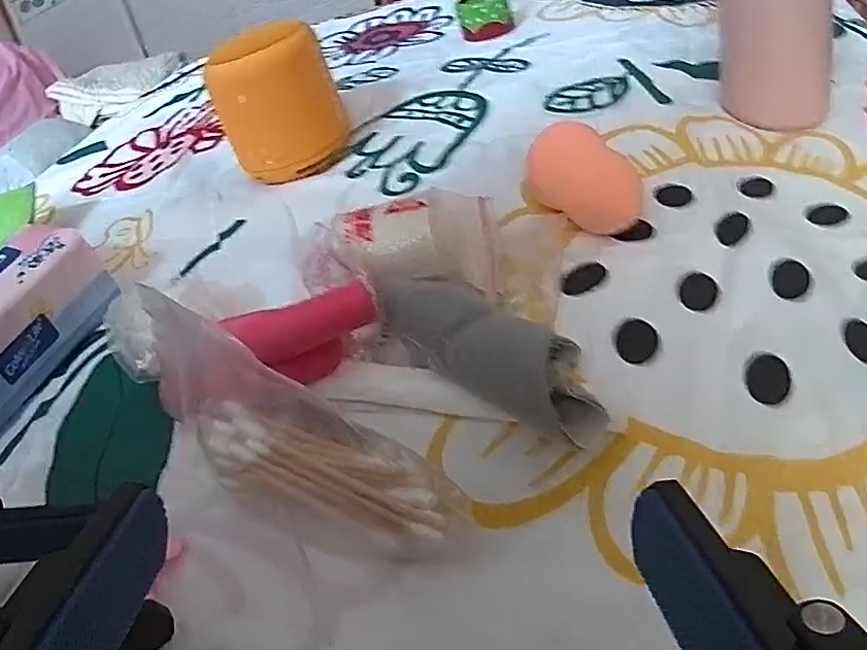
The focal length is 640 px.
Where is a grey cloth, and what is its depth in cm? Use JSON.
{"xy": [510, 363], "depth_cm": 16.4}
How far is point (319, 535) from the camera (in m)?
0.179
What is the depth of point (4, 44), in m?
2.155
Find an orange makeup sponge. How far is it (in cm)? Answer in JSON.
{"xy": [573, 172], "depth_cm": 23.8}
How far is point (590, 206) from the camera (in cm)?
23.6
